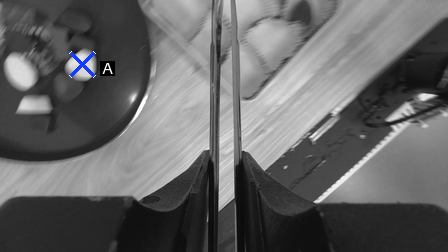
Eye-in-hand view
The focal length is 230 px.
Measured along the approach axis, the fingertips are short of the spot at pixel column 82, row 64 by 156 mm.
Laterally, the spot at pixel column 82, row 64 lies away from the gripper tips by 179 mm left.
